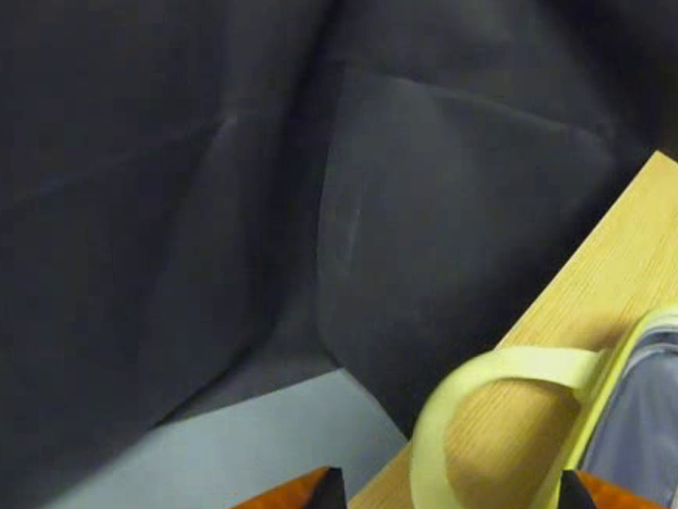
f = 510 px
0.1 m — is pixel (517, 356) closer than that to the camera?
No.
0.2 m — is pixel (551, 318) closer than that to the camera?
No.
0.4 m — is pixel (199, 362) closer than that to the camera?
No.
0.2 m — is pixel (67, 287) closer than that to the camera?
No.
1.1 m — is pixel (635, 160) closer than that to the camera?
Yes.
